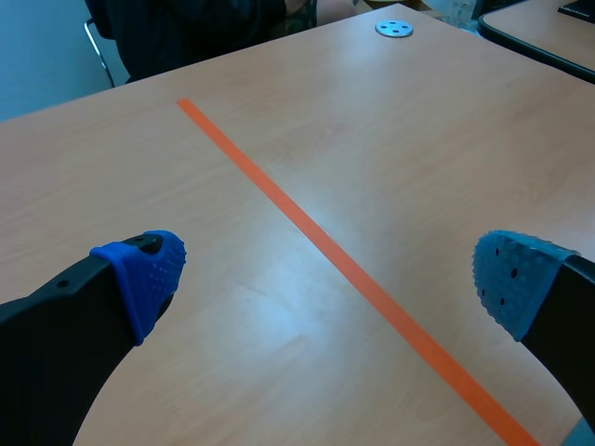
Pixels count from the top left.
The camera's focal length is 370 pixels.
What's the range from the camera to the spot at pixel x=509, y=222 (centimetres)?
39.4 cm
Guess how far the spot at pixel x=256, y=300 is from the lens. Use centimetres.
33.3 cm
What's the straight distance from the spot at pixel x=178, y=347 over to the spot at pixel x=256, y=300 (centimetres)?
7.7 cm
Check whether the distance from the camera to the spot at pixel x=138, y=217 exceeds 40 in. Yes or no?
no
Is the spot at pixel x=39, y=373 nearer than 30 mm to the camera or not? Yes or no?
no
